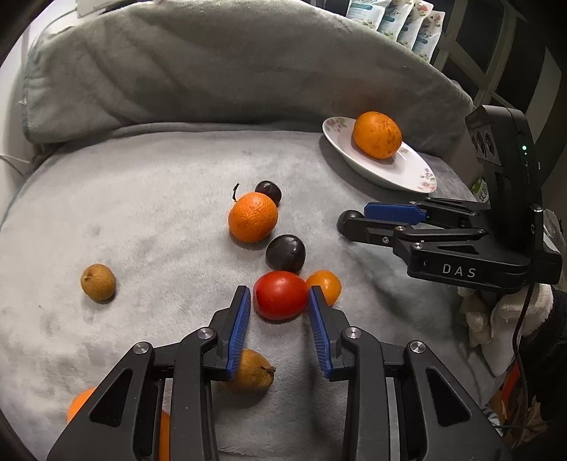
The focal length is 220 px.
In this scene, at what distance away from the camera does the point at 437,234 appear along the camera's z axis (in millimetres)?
108

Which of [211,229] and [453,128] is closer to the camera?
[211,229]

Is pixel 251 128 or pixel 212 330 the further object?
pixel 251 128

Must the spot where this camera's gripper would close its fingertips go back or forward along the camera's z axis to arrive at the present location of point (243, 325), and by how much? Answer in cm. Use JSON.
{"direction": "back", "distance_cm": 3.3}

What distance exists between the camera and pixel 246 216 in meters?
0.142

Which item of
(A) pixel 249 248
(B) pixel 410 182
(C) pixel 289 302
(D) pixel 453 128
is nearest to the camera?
(C) pixel 289 302

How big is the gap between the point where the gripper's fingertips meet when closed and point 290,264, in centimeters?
2.1

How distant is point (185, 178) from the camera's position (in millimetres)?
191

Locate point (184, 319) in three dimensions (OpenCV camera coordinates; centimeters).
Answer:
(-5.8, 5.1, 11.8)

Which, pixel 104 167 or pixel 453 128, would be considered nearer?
pixel 104 167

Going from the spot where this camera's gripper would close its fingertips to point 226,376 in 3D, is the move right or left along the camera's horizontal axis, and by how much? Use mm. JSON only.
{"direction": "left", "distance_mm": 18}

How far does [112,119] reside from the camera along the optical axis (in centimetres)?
19.8

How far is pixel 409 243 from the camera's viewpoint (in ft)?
0.388

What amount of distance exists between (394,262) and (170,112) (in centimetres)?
31.2

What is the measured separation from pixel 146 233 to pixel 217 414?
0.449ft

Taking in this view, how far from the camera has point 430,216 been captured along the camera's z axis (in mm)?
159

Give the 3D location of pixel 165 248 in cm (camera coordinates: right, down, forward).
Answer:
(-8.4, 0.9, 14.5)

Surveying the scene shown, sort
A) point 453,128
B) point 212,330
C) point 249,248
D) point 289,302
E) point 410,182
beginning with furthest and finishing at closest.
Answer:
point 453,128, point 410,182, point 249,248, point 289,302, point 212,330

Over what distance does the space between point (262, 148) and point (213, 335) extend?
0.221m

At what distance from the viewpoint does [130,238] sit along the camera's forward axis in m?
0.142

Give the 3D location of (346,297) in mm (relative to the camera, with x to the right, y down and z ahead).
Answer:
(48, 44, 147)

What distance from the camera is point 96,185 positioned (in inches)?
6.42

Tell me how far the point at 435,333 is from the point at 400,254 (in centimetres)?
9.1

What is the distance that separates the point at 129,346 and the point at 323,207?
19.4 centimetres

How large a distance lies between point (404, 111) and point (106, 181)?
0.454 meters

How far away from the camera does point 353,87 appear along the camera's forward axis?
0.245m

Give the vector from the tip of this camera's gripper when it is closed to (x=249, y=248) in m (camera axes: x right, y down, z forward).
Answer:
(-0.022, -0.025, 0.029)
